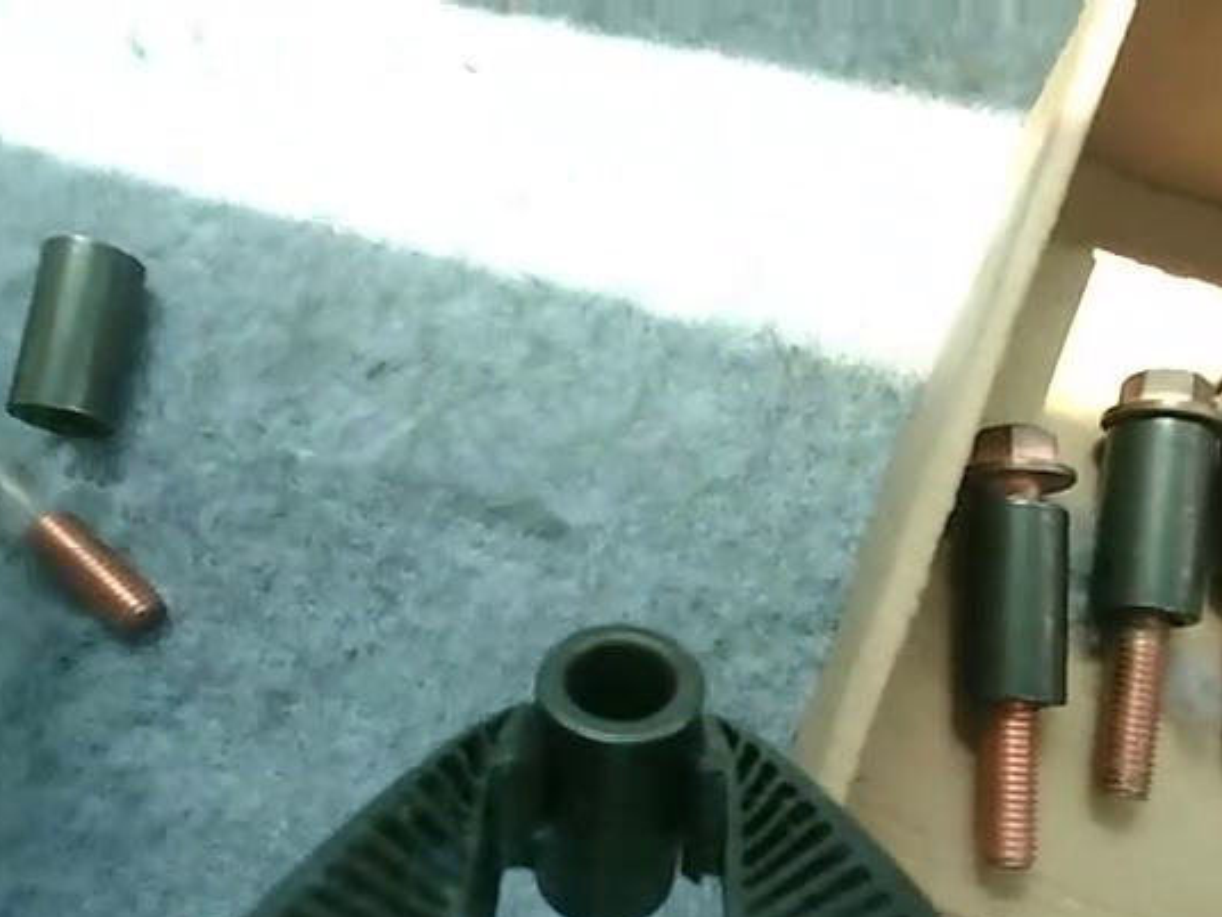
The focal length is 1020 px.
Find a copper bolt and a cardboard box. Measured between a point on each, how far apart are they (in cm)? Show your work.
Copper bolt: at (106, 582), depth ~ 18.7 cm
Cardboard box: at (1191, 215), depth ~ 20.6 cm
Offset in the image plane ~ 21.8 cm
Depth offset = 20.6 - 18.7 = 1.9 cm
Total distance = sqrt(offset in the image plane**2 + depth offset**2) = sqrt(21.8**2 + 1.9**2) = 21.9 cm
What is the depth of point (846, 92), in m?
0.214
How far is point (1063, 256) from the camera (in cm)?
20.4
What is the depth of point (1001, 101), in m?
0.213
